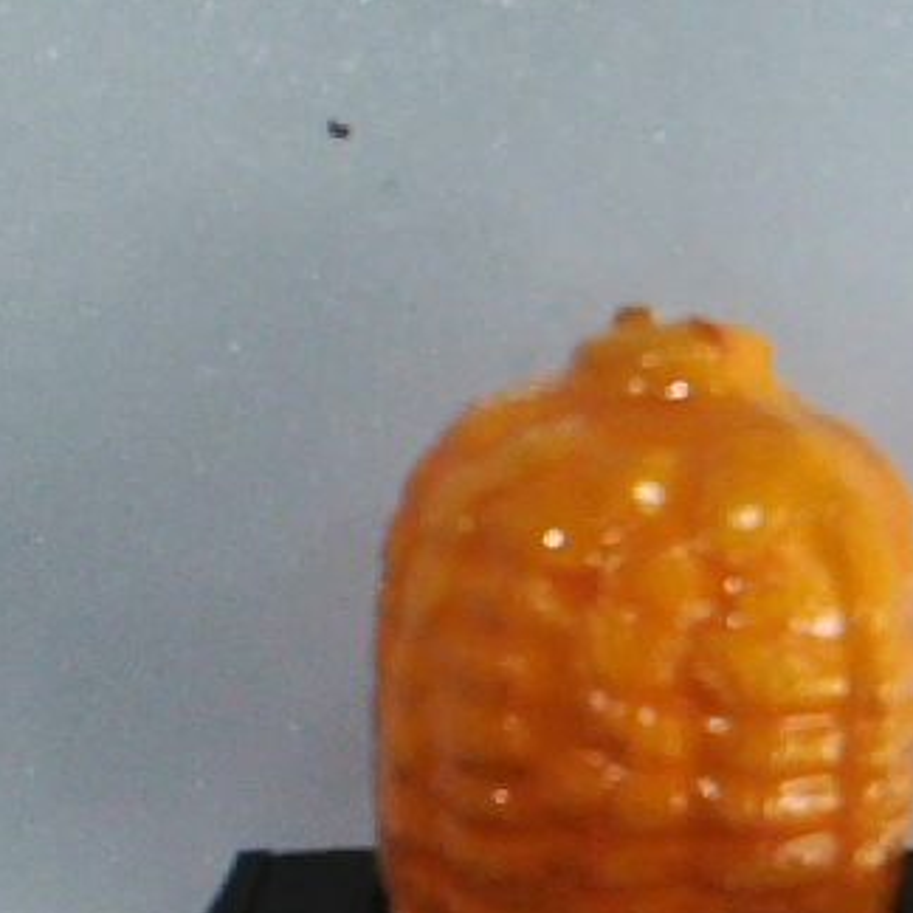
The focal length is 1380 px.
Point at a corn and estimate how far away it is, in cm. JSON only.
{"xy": [649, 624], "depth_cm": 9.2}
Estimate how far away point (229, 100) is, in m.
0.134
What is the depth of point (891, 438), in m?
0.133
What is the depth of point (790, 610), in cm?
9.3
